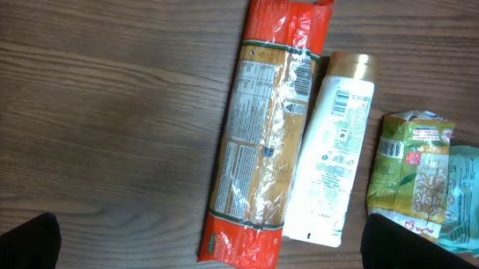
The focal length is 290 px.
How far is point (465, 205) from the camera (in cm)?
31.9
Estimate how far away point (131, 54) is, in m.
0.308
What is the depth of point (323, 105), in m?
0.293
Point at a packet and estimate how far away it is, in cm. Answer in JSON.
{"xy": [287, 24], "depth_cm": 27.6}
